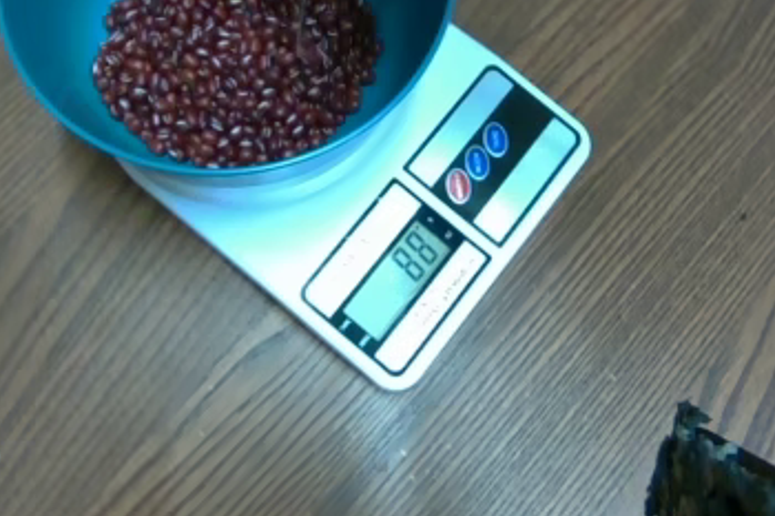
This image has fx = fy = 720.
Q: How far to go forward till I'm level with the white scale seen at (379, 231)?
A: About 20.5 cm along the axis.
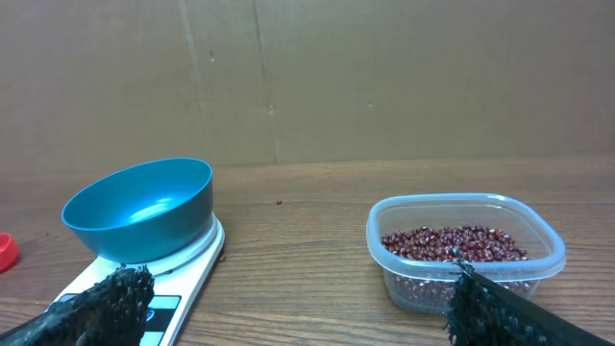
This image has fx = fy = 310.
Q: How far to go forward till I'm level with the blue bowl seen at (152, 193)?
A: About 31.9 cm along the axis.
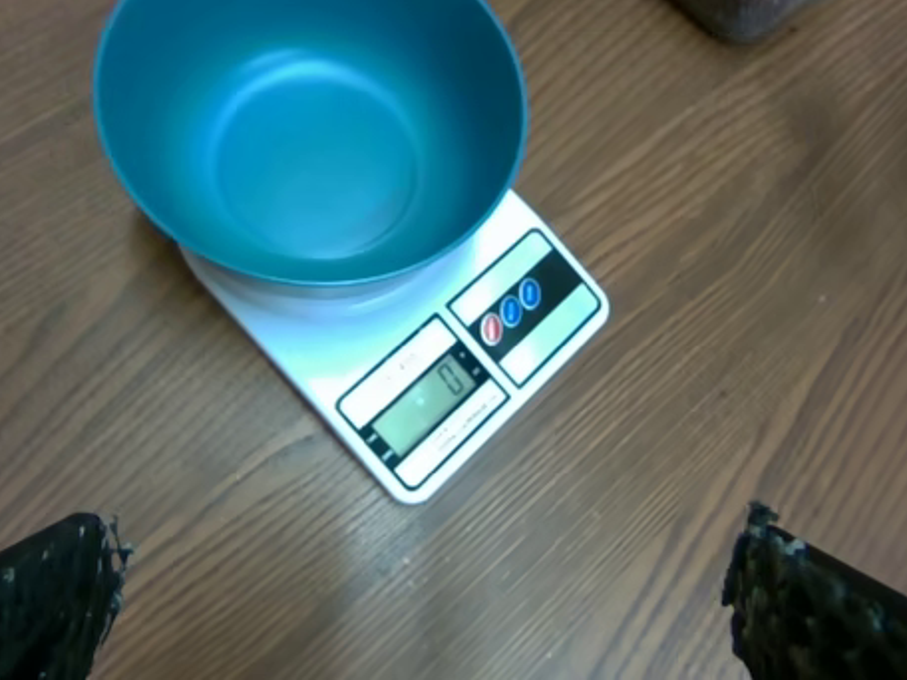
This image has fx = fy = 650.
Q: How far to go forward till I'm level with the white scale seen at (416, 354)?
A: About 20.1 cm along the axis.
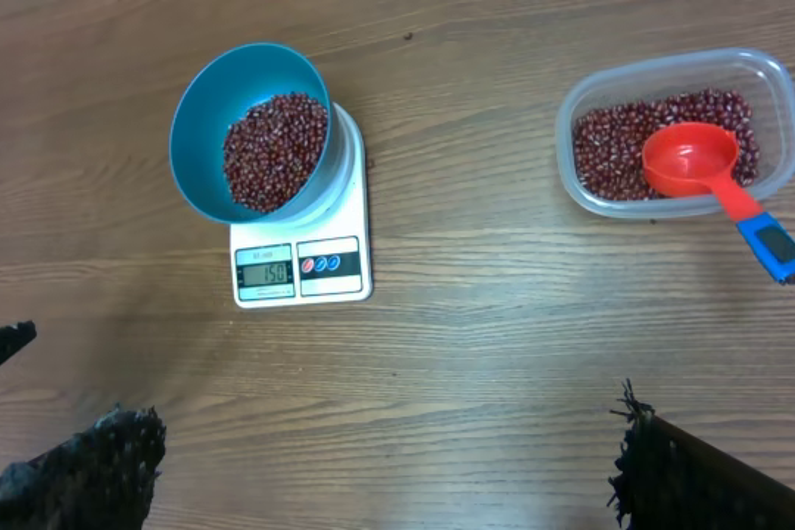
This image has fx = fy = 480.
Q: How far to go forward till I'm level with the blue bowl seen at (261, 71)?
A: About 42.3 cm along the axis.
